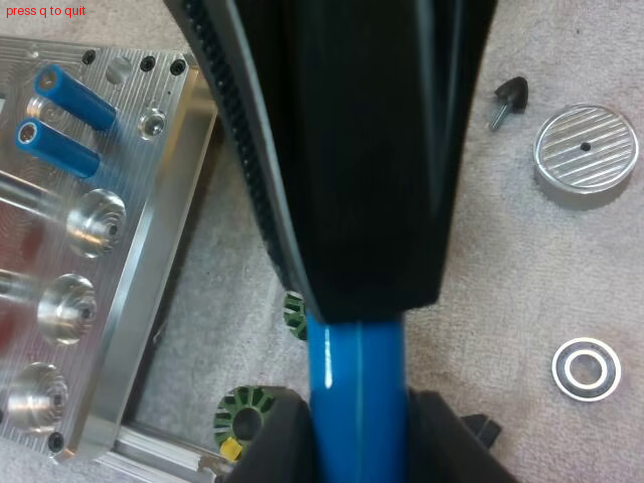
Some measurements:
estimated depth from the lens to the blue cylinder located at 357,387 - 86 millimetres
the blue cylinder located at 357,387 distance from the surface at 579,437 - 253 millimetres
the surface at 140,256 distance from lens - 347 millimetres
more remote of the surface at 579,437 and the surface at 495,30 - The surface at 495,30
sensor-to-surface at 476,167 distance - 347 millimetres
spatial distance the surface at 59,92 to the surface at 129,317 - 127 millimetres
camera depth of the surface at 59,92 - 328 millimetres
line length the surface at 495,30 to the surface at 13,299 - 322 millimetres
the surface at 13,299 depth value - 359 millimetres
